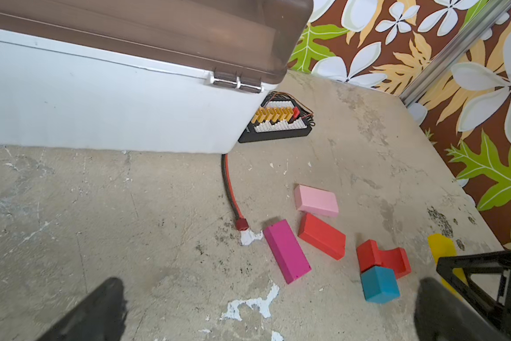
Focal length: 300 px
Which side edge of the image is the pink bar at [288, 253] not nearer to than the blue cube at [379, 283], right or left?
Right.
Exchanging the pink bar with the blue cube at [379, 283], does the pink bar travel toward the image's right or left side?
Right.
